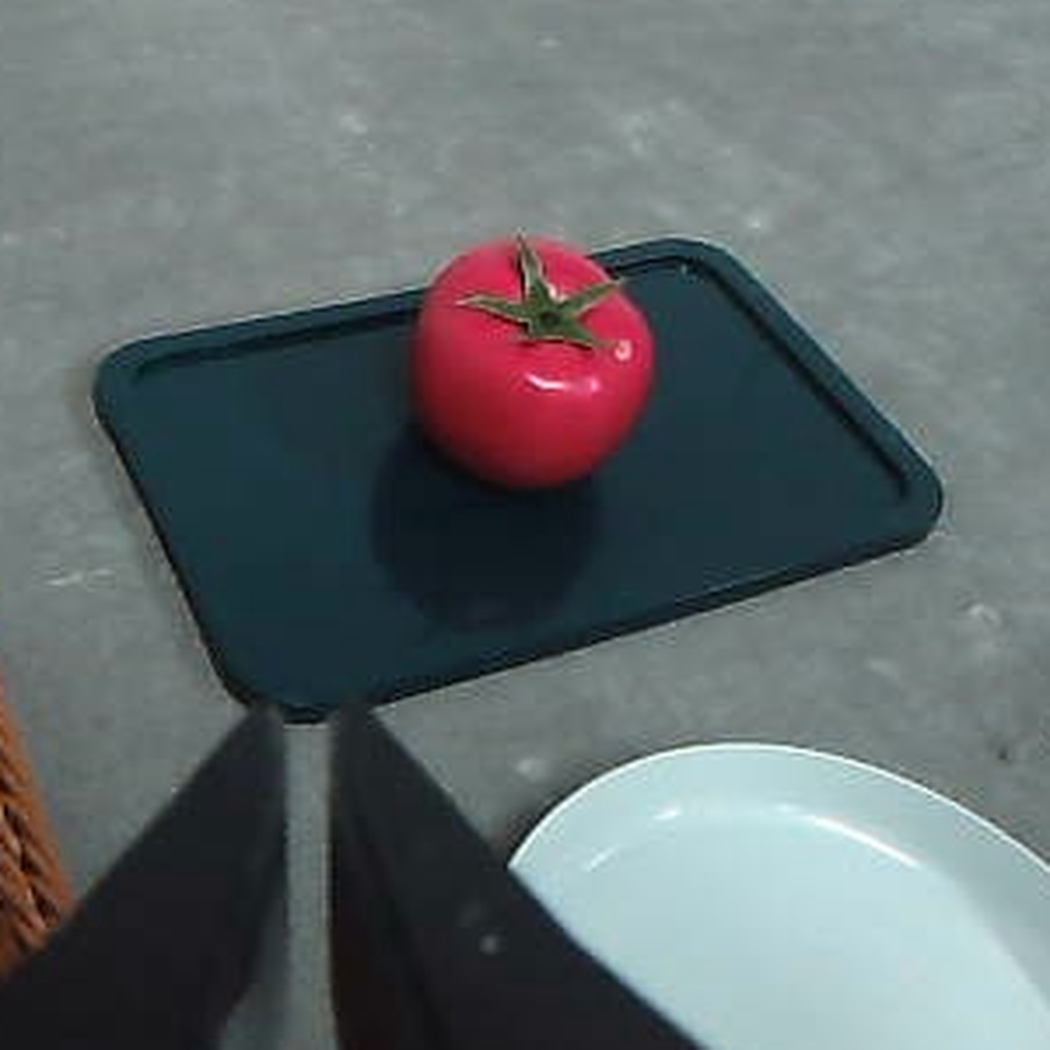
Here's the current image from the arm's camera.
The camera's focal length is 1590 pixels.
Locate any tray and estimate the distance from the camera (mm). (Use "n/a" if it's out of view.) (320,544), 506 millimeters
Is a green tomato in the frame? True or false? false
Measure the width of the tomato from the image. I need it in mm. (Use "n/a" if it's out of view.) roughly 81 millimeters
